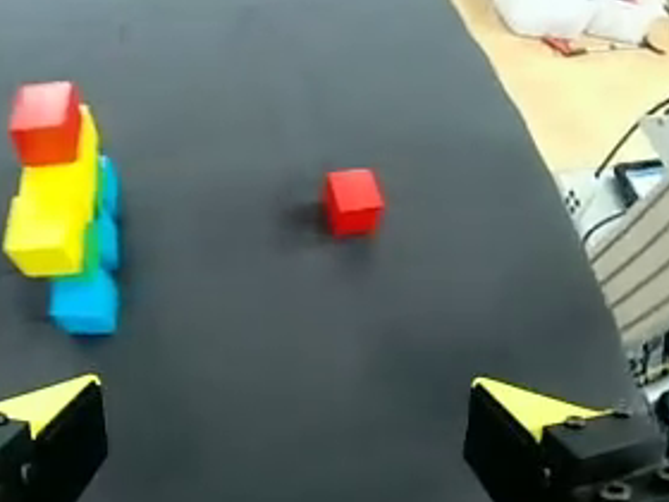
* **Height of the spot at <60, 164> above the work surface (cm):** 9
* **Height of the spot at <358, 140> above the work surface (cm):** 0
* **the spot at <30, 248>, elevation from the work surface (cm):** 9
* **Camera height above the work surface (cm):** 29
